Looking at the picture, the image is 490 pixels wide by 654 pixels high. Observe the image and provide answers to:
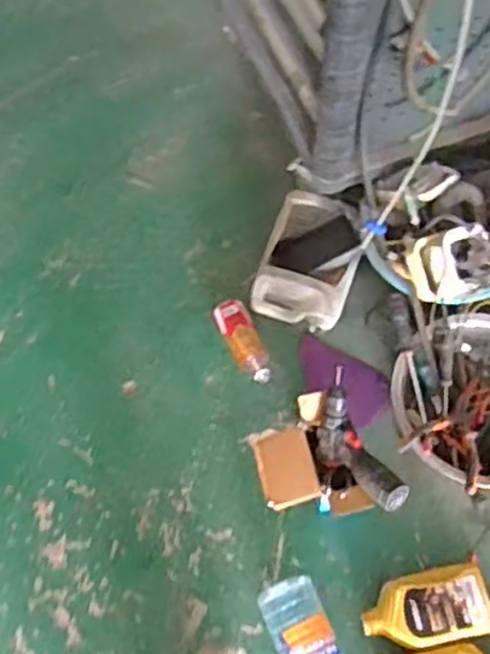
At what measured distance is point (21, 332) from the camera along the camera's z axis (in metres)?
1.61

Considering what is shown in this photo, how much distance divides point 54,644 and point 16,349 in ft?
1.92

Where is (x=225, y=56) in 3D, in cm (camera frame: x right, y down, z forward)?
(-5.2, -70.8, 195.2)

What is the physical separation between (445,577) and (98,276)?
0.95m

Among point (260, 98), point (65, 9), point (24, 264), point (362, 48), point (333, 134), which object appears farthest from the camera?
point (65, 9)

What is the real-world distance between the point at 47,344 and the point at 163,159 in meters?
0.55

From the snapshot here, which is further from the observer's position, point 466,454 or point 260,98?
point 260,98

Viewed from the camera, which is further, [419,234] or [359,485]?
[419,234]

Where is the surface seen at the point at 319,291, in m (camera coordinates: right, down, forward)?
(0.151, -0.072, 1.522)

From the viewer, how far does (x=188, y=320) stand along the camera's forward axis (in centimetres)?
163.2

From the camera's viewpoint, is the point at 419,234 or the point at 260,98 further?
the point at 260,98

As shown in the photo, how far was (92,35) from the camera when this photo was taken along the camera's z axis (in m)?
2.07

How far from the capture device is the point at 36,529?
1424 millimetres

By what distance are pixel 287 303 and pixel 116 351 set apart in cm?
37.2

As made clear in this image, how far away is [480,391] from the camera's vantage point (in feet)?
4.79

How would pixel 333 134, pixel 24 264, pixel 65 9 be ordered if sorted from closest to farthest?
pixel 333 134, pixel 24 264, pixel 65 9

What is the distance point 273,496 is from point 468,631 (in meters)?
0.40

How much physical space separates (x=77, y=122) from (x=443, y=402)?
1.14 m

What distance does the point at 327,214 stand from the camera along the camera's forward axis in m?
1.59

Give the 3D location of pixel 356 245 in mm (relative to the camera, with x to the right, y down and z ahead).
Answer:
(232, -169, 1551)

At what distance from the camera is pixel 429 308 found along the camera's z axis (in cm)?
145.5

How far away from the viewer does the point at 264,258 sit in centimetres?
160.1

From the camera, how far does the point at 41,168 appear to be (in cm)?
183.7
